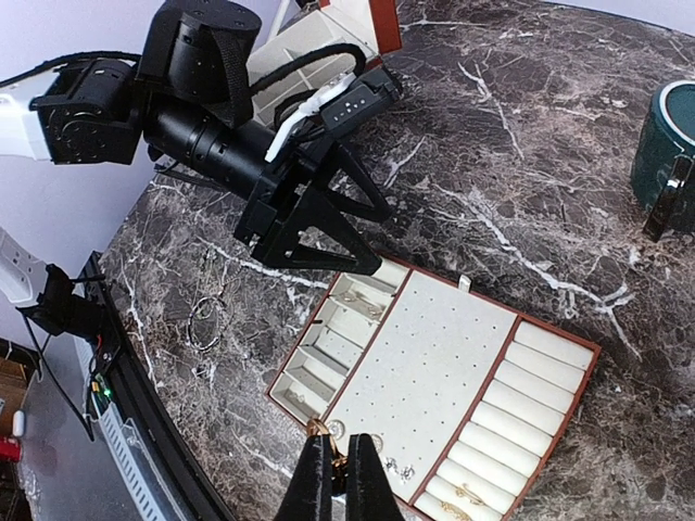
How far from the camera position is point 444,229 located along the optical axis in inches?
12.23

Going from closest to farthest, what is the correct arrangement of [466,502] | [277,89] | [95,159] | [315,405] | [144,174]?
1. [466,502]
2. [95,159]
3. [315,405]
4. [277,89]
5. [144,174]

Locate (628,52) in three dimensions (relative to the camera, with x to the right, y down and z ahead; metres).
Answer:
(0.322, -0.231, 0.279)

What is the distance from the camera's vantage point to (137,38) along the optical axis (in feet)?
1.774

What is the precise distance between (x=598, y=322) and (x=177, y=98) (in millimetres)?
343

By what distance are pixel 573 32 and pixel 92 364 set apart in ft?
2.669

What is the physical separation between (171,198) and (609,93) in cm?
62.2

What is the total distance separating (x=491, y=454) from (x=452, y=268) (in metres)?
0.149

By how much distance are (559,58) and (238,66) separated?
13.61 inches

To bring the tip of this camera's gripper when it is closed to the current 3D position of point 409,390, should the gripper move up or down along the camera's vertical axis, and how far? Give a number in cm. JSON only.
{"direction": "down", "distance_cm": 3.8}

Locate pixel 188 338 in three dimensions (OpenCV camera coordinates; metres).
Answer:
(-0.174, 0.090, 0.405)

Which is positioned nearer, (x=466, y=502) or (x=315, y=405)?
(x=466, y=502)

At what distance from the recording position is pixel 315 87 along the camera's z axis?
46.1 cm

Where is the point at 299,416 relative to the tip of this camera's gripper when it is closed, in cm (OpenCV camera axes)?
(-3.2, 7.6, 19.6)

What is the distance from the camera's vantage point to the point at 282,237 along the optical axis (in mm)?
244

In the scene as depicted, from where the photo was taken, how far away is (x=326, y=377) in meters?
0.302

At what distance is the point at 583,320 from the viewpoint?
22.5cm

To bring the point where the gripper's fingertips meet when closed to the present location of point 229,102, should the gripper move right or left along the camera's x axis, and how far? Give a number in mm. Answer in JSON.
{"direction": "left", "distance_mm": 72}

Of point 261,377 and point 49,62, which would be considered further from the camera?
point 261,377

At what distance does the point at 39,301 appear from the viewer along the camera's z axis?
0.387m

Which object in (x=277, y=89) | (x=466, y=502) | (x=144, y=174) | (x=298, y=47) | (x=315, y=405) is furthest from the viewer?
(x=144, y=174)

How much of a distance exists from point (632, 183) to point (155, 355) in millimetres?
541

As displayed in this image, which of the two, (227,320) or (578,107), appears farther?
(227,320)

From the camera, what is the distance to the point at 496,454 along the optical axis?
200 millimetres

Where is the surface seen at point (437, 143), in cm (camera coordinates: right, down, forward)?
(10.0, -11.8, 35.3)

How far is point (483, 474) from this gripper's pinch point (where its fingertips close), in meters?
0.162

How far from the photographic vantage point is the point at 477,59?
0.376 metres
